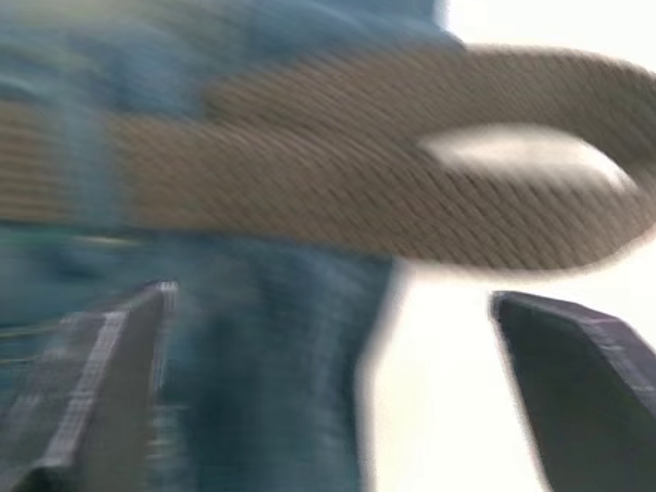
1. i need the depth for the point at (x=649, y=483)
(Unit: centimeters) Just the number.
7.0
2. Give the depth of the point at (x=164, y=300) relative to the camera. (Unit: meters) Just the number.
0.099
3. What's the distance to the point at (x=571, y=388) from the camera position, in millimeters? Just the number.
84
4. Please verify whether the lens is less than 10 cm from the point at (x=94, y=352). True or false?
true
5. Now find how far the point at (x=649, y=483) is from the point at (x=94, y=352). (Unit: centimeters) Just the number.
6.8
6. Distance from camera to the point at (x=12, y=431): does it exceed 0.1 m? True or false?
false
